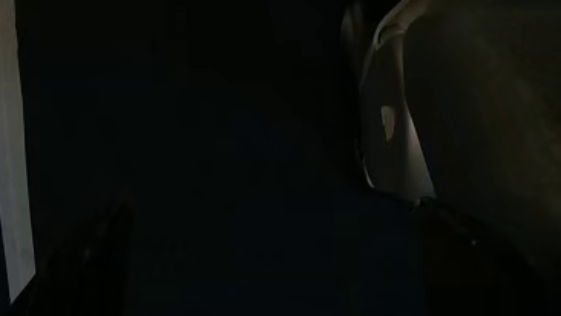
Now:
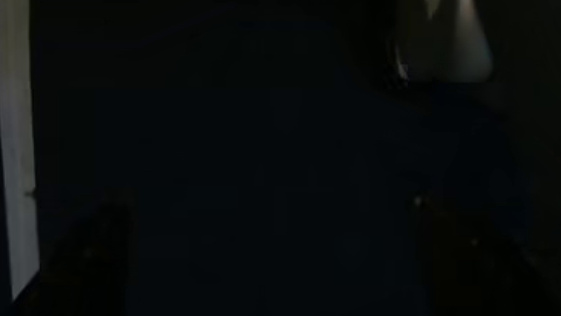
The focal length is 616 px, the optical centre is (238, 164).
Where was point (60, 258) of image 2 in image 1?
on the gripper
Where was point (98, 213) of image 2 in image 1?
on the gripper
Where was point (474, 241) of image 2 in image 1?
on the gripper
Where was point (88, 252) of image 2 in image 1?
on the gripper
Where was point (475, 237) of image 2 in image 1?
on the gripper
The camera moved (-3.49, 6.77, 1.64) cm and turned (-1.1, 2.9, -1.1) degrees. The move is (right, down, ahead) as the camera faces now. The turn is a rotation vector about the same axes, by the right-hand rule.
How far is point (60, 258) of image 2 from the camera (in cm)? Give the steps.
Match in image 1: it moves with the camera, so can't triangulate
Depth ≈ 8.6 cm
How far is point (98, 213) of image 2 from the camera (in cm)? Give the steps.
Match in image 1: it moves with the camera, so can't triangulate
Depth ≈ 9.8 cm
